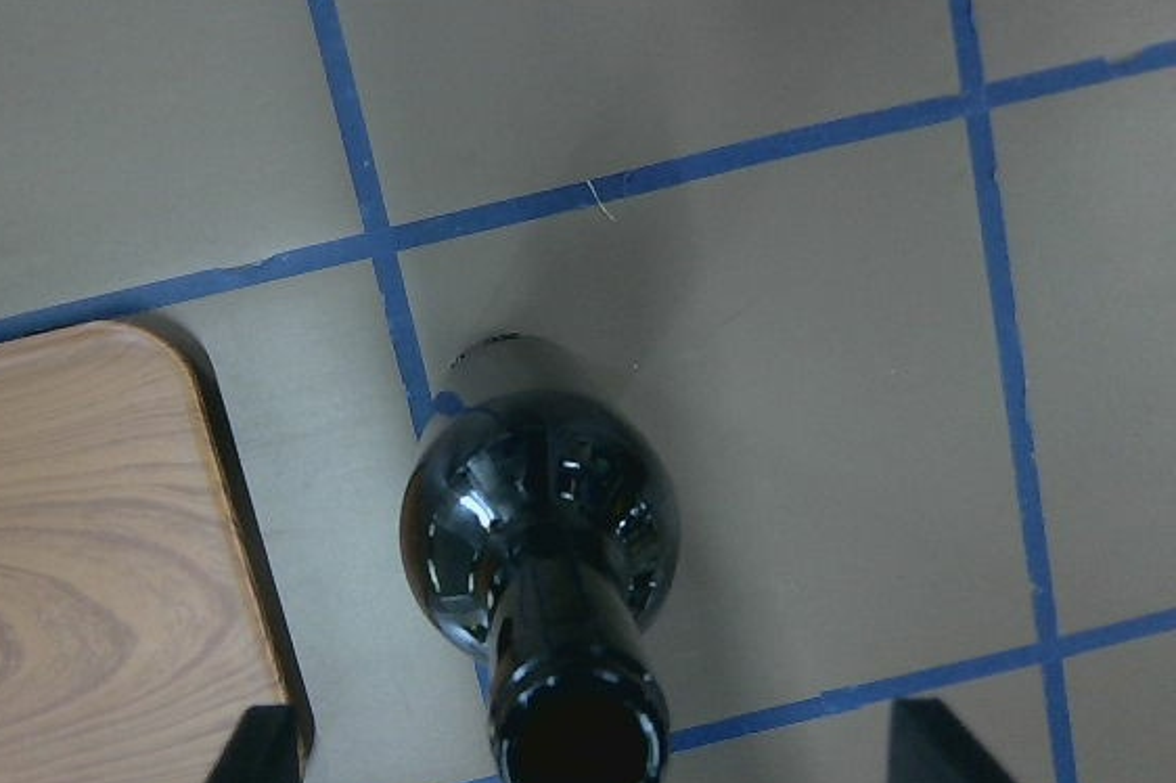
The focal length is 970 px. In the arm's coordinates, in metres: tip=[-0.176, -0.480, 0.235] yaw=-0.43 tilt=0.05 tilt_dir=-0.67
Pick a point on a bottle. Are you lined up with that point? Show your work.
Bottle: pixel (536, 520)
Spot straight below the gripper: (587, 726)
Offset right in the image ≈ -0.004 m
Offset up in the image ≈ 0.018 m
Image right, in the arm's axes = (cos(yaw), sin(yaw)) = (cos(-0.43), sin(-0.43)) = (0.909, -0.417)
Image up, in the arm's axes = (-sin(yaw), cos(yaw)) = (0.417, 0.909)
Move = offset right · image right + offset up · image up = -0.004 · (0.909, -0.417) + 0.018 · (0.417, 0.909) = (0.004, 0.018) m
New position = tip + move = (-0.176, -0.480) + (0.004, 0.018) = (-0.172, -0.462) m
Length of the move = √(0.004² + 0.018²) = 0.018 m
Lined up (within 0.02 m)? 0.018 < 0.02, so yes
